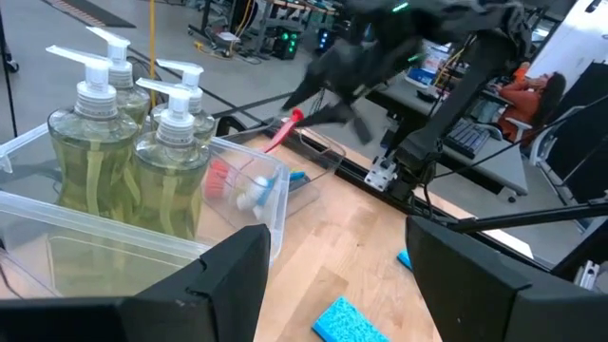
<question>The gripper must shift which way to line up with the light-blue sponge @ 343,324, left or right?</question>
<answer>Right.</answer>
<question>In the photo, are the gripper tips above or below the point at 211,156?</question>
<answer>Below.</answer>
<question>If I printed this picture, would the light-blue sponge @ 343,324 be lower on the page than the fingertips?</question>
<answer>Yes.</answer>
